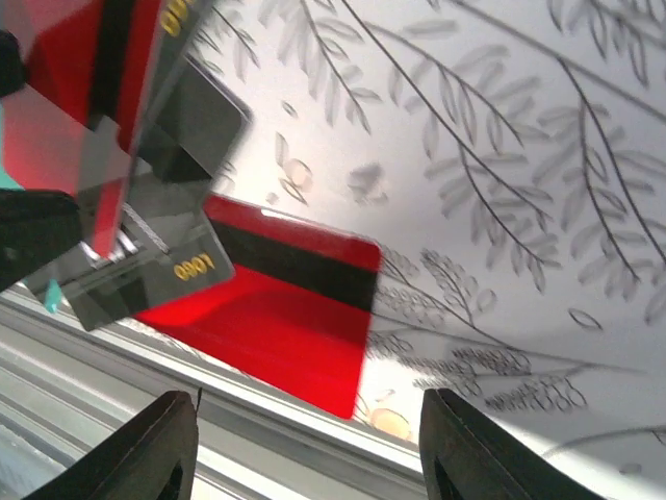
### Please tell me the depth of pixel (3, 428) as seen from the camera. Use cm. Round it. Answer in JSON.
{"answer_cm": 24}

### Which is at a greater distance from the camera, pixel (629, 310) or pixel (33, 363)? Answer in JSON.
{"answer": "pixel (33, 363)"}

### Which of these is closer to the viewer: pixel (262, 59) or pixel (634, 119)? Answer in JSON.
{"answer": "pixel (634, 119)"}

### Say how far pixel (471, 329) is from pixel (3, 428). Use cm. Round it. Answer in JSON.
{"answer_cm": 28}

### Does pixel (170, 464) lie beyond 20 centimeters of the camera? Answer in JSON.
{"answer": false}

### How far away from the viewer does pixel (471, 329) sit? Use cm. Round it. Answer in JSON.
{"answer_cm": 9}

